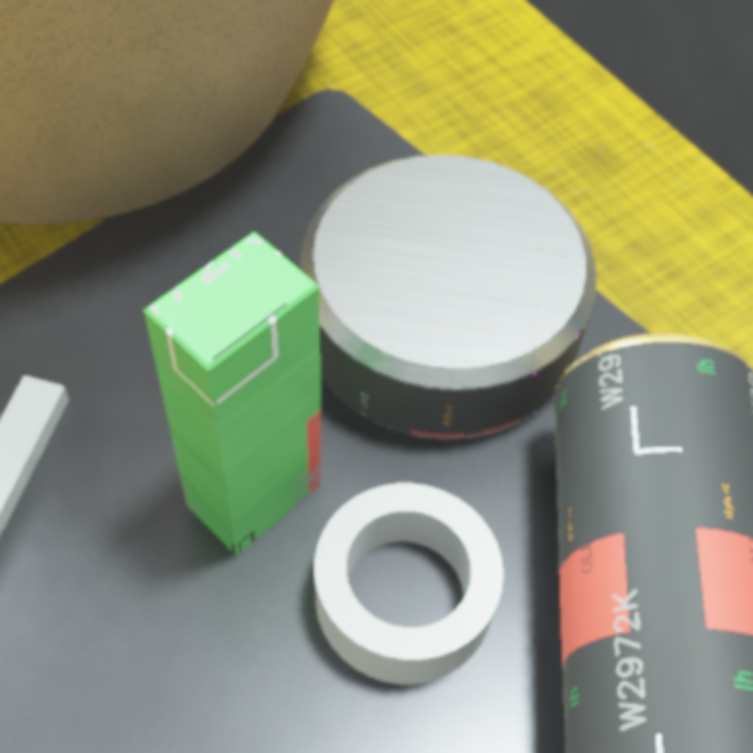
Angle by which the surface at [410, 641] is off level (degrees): 0
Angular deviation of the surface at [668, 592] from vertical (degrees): 72
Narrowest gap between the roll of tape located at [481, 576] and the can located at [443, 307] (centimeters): 2.3
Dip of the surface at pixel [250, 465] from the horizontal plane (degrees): 90
